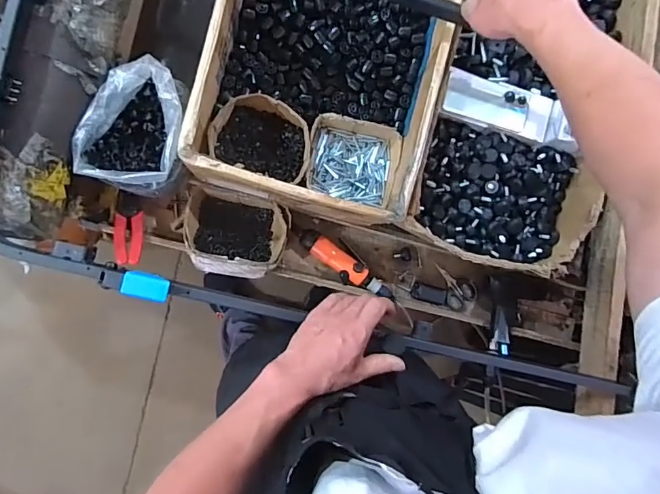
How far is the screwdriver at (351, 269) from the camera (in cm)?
85.3
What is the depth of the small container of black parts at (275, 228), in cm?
78.1
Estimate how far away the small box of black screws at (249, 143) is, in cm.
75.5
